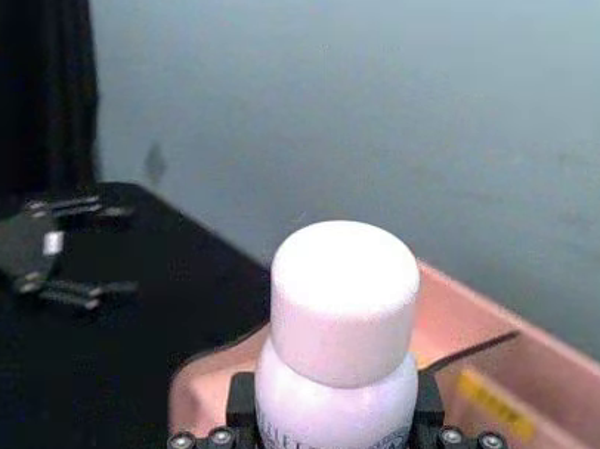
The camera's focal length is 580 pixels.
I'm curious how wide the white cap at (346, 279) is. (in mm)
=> 31
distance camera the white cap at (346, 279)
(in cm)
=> 12.2
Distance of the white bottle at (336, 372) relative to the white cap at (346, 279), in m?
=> 0.021
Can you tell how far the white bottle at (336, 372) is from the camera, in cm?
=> 12.5
